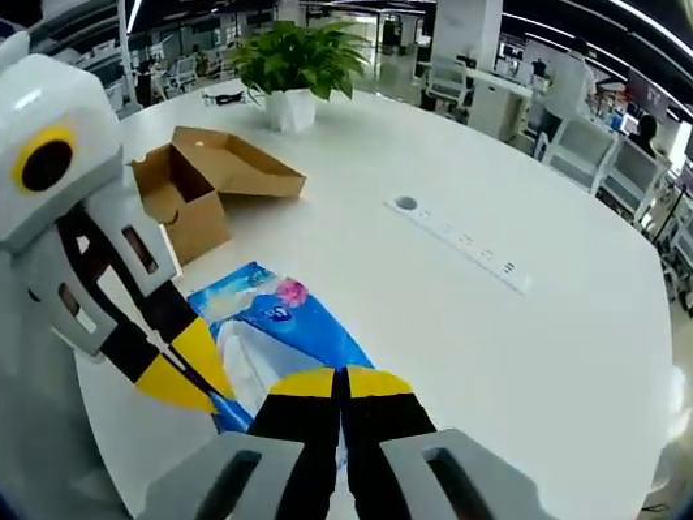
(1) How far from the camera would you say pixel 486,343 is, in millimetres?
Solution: about 295 millimetres
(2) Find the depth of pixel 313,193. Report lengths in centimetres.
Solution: about 49.0 centimetres
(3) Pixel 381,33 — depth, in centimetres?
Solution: about 447.2 centimetres
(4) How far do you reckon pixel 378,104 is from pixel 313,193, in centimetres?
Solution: about 67.1 centimetres
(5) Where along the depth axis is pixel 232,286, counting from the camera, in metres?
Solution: about 0.298 metres
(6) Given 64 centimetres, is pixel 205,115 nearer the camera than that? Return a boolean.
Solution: false
